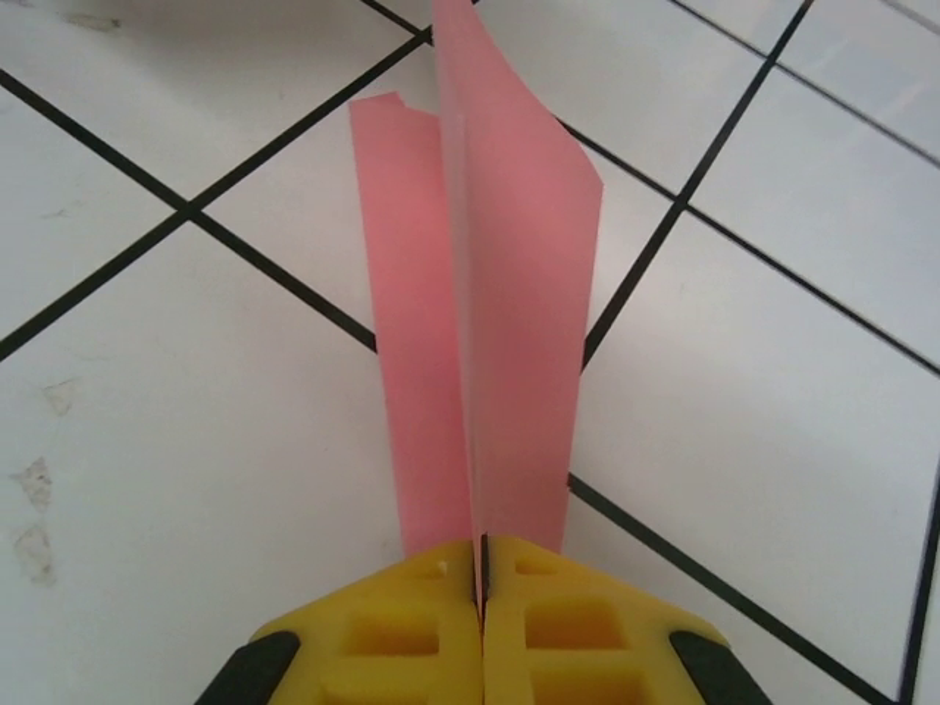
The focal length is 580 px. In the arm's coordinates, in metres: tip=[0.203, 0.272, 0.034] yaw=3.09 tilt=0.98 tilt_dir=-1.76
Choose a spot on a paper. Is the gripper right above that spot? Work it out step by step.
Paper: at (481, 268)
Going straight down, the gripper lands at: (454, 593)
Error right in the image: about 0.006 m
Error up in the image: about 0.079 m
Image right, in the arm's axes = (cos(yaw), sin(yaw)) = (cos(3.09), sin(3.09)) = (-0.999, 0.052)
Image up, in the arm's axes = (-sin(yaw), cos(yaw)) = (-0.052, -0.999)
Move = error right * image right + error up * image up = 0.006 * (-0.999, 0.052) + 0.079 * (-0.052, -0.999) = (-0.010, -0.079) m
New position = tip + move = (0.203, 0.272) + (-0.010, -0.079) = (0.193, 0.193) m
Distance to move = sqrt((-0.010)^2 + (-0.079)^2) = 0.080 m
Lined up (within 0.02 m)? 0.080 >= 0.02, so no
